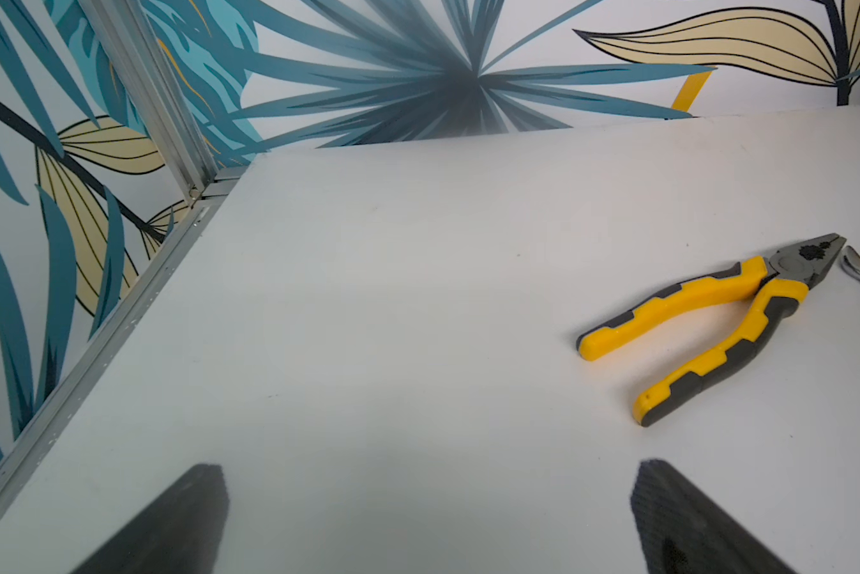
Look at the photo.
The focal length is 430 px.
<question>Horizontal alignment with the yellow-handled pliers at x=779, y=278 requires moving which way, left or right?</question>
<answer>right</answer>
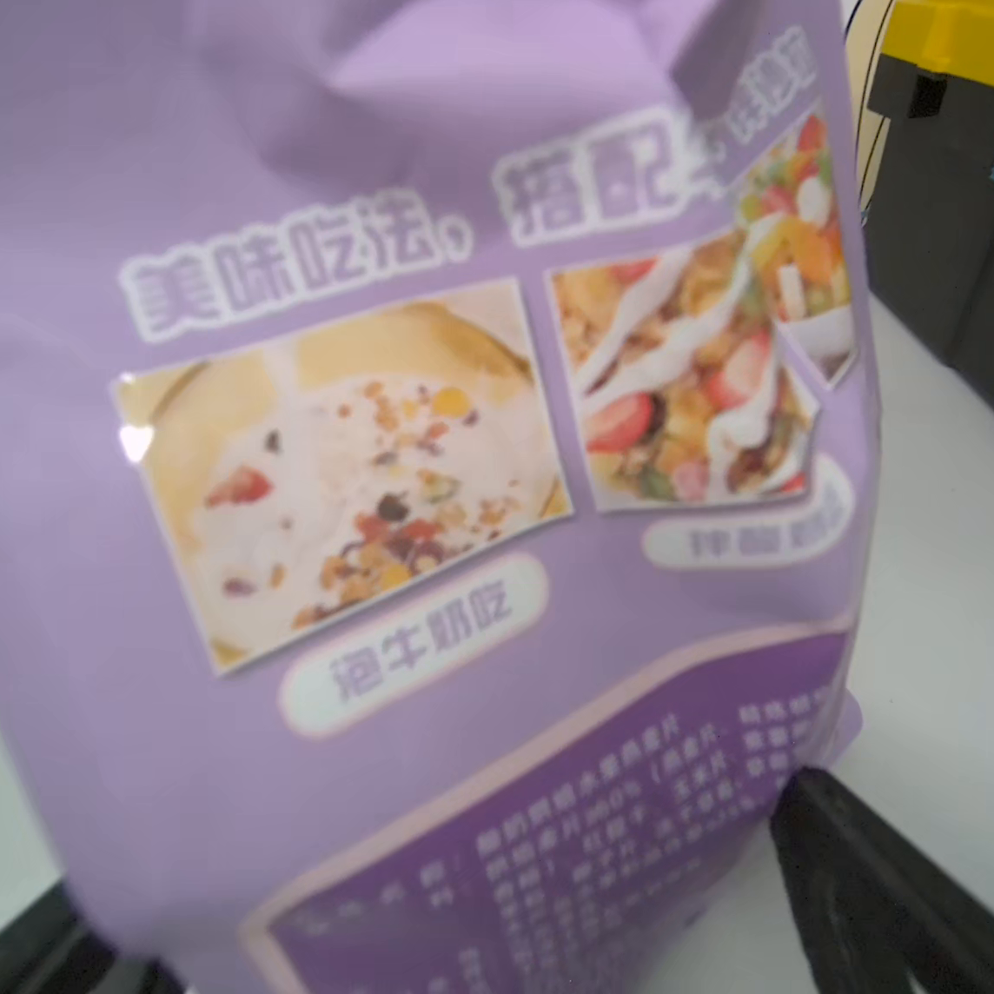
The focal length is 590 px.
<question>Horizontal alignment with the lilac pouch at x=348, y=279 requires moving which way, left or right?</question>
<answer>left</answer>
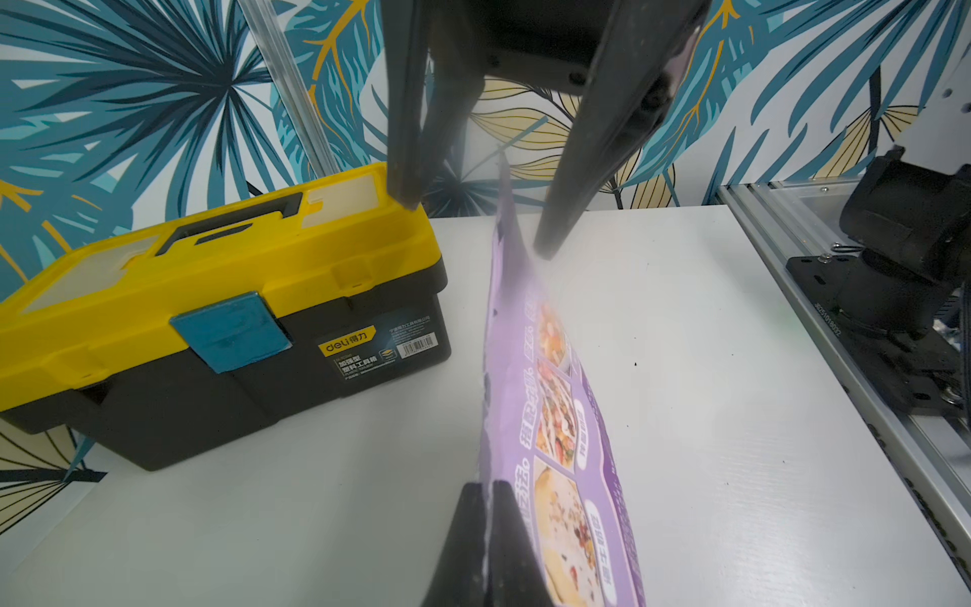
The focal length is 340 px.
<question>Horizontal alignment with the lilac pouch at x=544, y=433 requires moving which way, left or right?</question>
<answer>right</answer>
